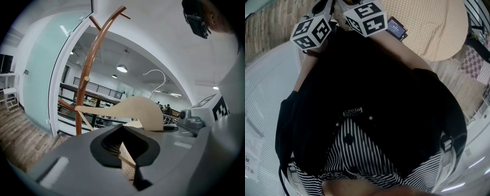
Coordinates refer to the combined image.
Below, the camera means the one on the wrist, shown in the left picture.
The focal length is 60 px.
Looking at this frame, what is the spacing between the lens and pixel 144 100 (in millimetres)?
111

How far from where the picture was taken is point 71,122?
3.560 ft

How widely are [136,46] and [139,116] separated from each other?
4.629 ft

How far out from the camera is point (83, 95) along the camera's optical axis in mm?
224

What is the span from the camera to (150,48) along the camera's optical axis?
101.7 centimetres

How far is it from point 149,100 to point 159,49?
73.78 inches

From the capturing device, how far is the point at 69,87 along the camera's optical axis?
79.1cm

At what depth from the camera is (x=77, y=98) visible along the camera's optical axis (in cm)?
21.4

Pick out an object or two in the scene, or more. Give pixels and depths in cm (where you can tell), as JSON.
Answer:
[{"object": "brown rack", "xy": [90, 64], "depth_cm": 20.5}, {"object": "wood floor", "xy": [23, 133]}, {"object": "wooden hanger", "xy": [134, 110]}]

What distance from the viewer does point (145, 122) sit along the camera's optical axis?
10.3cm

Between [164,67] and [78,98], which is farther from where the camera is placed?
[164,67]

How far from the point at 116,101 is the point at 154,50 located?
1.502m

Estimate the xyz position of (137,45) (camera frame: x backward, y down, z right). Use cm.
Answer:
(-94.0, -105.0, 30.4)

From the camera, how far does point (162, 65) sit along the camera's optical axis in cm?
122.8

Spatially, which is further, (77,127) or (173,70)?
(173,70)

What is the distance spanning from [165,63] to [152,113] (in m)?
1.789

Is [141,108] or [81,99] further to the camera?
[81,99]

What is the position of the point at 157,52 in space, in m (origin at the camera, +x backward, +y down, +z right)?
(-1.097, -1.114, 0.886)
